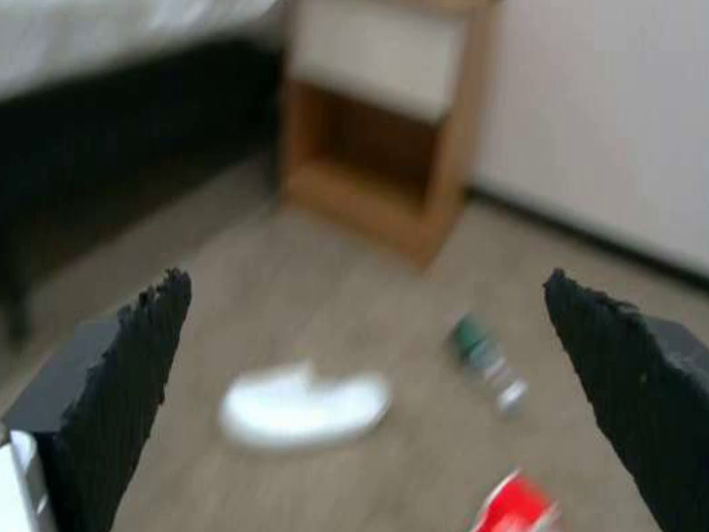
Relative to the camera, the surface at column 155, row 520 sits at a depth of 0.539 m.
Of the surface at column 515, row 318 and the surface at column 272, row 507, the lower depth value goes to the surface at column 272, row 507.
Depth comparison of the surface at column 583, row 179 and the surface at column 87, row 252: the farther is the surface at column 583, row 179.
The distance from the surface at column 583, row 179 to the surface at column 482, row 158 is 0.250 m.
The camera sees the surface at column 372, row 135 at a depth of 1.277 m.
